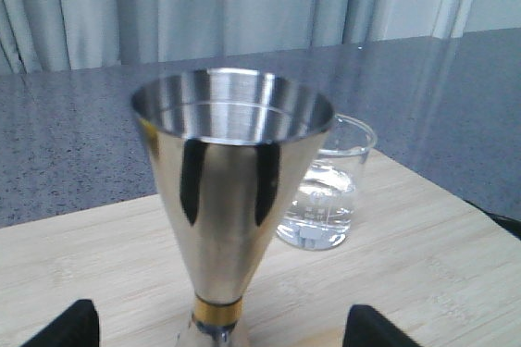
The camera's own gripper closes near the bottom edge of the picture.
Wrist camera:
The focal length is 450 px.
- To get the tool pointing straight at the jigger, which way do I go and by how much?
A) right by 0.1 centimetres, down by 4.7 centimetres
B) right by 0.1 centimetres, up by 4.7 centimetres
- B
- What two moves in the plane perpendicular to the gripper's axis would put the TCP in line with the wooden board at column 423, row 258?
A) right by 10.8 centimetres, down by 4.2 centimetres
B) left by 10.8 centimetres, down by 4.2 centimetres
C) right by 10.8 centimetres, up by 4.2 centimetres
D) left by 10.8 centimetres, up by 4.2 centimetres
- A
